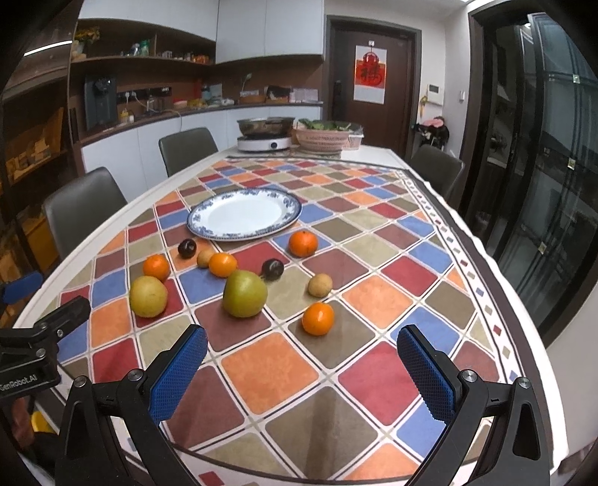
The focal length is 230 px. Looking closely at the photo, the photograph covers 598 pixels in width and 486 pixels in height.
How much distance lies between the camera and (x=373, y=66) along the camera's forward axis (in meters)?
1.702

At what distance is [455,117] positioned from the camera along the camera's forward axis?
4.797ft

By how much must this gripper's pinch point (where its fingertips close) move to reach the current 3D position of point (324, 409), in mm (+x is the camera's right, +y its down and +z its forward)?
(17, 89, 30)

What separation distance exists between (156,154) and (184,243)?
120.1 centimetres

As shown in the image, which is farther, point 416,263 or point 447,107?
point 447,107

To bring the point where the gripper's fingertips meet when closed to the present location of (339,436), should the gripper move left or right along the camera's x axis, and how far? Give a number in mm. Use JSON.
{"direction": "right", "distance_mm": 28}

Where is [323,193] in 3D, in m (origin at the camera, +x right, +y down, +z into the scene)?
(0.049, -0.147, 0.517)

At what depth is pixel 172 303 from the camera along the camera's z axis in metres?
0.246

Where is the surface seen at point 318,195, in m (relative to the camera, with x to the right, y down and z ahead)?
(0.036, -0.142, 0.512)

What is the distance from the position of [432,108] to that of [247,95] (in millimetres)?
1888

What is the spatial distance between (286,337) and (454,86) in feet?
8.050

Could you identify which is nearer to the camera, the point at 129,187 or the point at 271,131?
the point at 271,131

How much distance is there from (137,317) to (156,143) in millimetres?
1304

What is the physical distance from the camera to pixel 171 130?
3.764 ft

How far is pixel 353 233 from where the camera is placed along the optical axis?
0.379 m

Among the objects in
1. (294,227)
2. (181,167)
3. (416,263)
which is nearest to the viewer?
(416,263)

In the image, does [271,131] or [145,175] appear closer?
[271,131]

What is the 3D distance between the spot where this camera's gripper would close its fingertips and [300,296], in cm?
13.5

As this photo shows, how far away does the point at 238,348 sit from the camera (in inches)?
8.10

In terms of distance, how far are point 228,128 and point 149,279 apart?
2.147 metres

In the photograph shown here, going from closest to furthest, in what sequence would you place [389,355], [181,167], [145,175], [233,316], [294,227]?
[389,355] → [233,316] → [294,227] → [181,167] → [145,175]

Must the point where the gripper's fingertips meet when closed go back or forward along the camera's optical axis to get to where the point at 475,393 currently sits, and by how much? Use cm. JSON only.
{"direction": "back", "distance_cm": 7.9}

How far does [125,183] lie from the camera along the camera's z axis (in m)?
0.894

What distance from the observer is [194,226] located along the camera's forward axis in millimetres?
367

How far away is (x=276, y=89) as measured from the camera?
181.2 cm

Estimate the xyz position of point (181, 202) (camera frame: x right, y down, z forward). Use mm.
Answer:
(-290, -134, 489)

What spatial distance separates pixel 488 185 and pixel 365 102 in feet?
4.866
